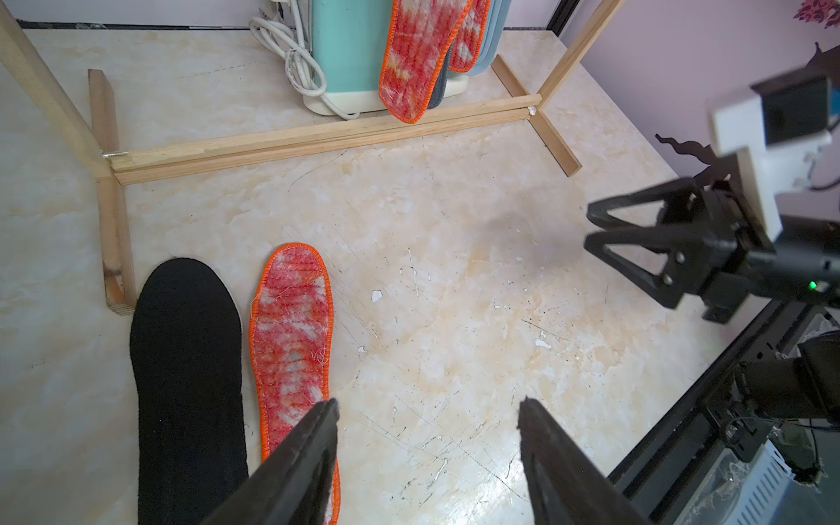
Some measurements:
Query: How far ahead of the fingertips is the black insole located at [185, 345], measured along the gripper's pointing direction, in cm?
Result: 12.7 cm.
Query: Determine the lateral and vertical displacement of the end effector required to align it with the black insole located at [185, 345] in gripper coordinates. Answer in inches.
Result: 8.0 in to the left; 3.6 in down.
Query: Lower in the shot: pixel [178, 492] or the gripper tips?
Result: Pixel [178, 492].
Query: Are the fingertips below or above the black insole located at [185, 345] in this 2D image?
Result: Below.
